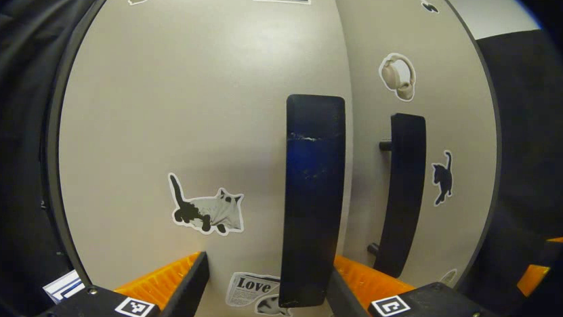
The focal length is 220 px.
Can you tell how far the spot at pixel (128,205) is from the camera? around 5.2in
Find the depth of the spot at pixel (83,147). around 5.0in
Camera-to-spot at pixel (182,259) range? around 4.8in
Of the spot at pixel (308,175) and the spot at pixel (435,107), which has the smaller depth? the spot at pixel (308,175)
